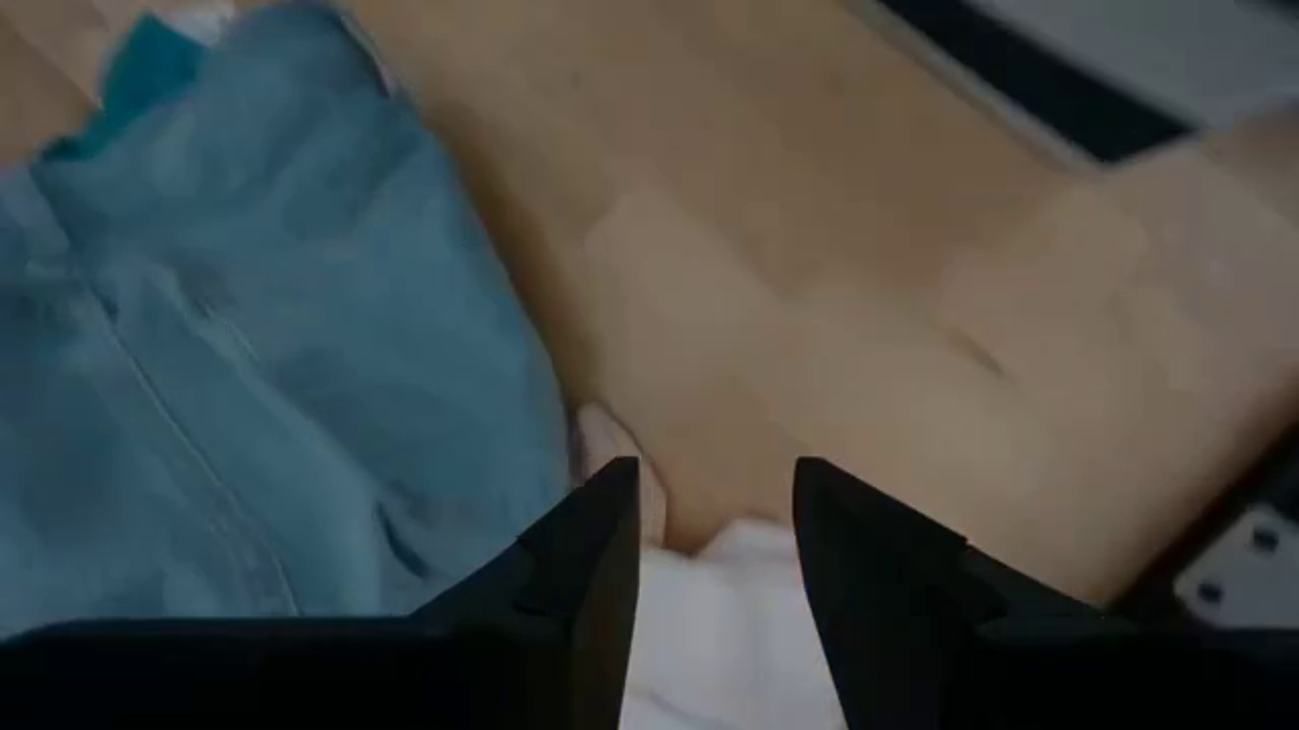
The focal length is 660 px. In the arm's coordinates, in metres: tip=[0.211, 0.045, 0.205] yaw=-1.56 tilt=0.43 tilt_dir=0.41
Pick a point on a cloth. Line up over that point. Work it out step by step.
Cloth: at (281, 264)
Where the gripper would land: (750, 423)
Gap right in the picture ≈ -0.212 m
Gap up in the picture ≈ 0.072 m
Picture right, in the arm's axes = (cos(yaw), sin(yaw)) = (cos(-1.56), sin(-1.56)) = (0.011, -1.000)
Picture up, in the arm's axes = (-sin(yaw), cos(yaw)) = (1.000, 0.011)
Move = gap right * picture right + gap up * picture up = -0.212 * (0.011, -1.000) + 0.072 * (1.000, 0.011) = (0.070, 0.213) m
Target = tip + move = (0.211, 0.045) + (0.070, 0.213) = (0.281, 0.258) m
Distance to move = sqrt(0.070^2 + 0.213^2) = 0.224 m
Already lined up (within 0.02 m)? 0.224 >= 0.02, so no
